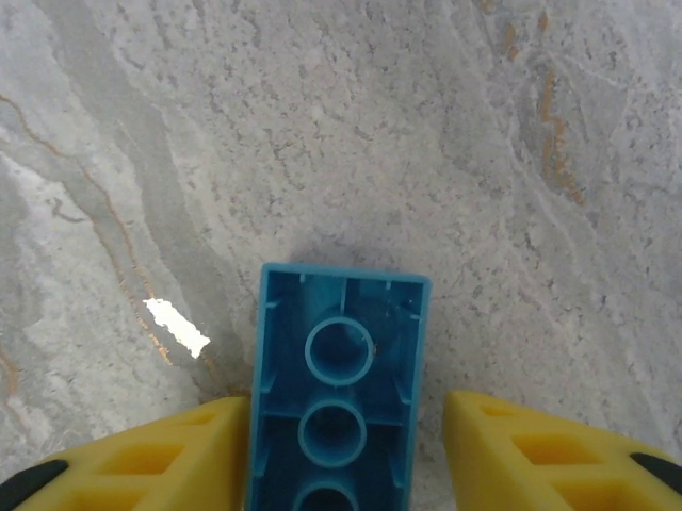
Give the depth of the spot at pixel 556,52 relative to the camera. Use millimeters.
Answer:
About 101 mm
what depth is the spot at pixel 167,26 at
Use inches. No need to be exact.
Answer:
About 4 in
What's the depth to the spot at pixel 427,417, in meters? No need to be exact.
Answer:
About 0.10 m
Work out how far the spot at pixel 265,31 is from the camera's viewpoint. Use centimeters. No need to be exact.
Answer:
About 10 cm
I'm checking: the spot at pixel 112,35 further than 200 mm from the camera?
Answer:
No
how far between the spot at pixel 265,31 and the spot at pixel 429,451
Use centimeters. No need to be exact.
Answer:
About 11 cm
